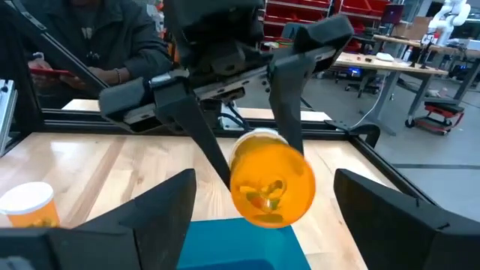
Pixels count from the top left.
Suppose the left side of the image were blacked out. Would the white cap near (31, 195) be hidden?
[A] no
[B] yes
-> [B] yes
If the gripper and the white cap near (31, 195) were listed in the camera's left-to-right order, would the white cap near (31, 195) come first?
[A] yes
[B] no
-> [A] yes
